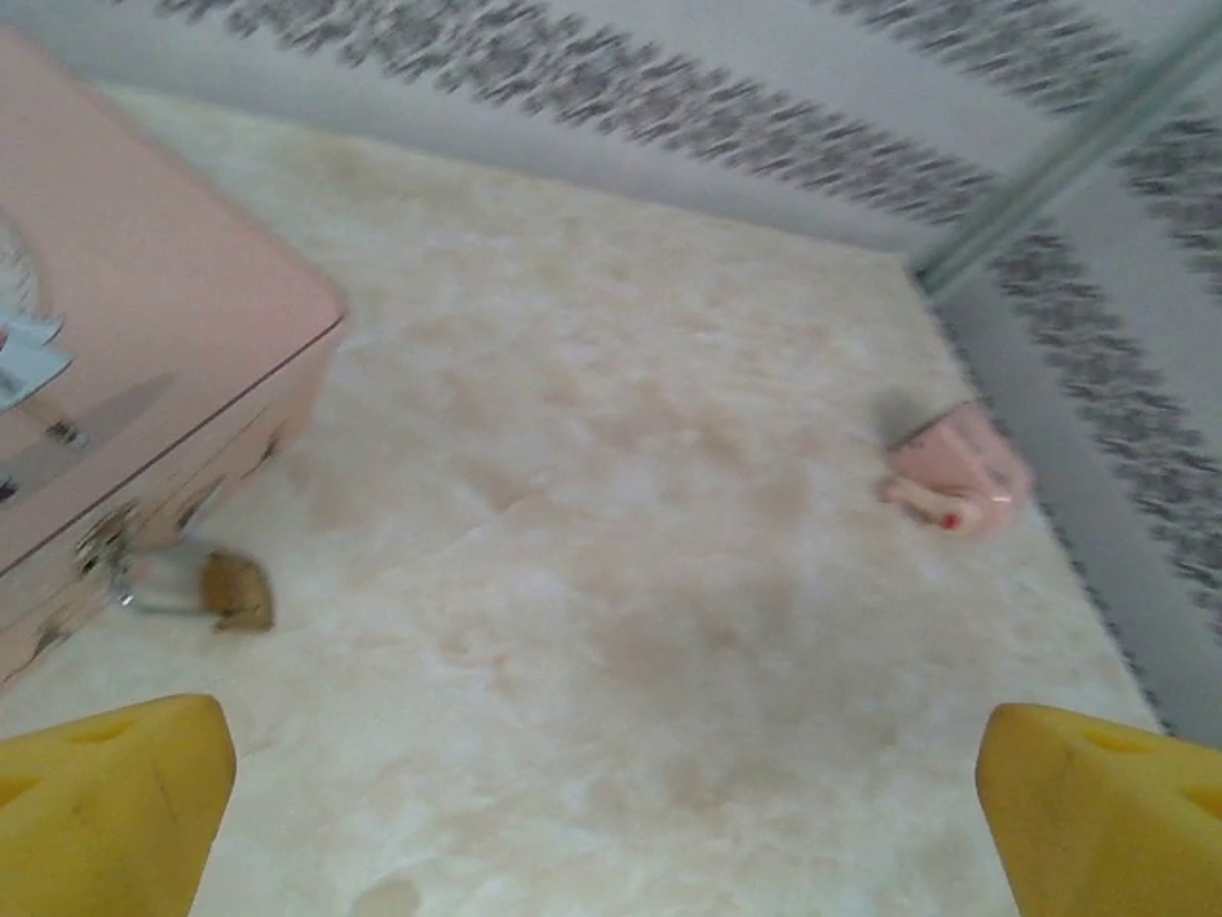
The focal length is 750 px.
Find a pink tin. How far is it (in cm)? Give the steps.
Position in the image: (961, 478)
Endpoints: (917, 432), (994, 530)
Span in the image = √((994 − 917)² + (530 − 432)²) = 125 px
Real span ≈ 8.5 cm
Distance = focal length × real span ÷ span in the image = 750 × 8.5 ÷ 125 = 51.0 cm
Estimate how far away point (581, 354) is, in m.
0.466
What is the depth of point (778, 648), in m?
0.423
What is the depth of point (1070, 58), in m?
0.597
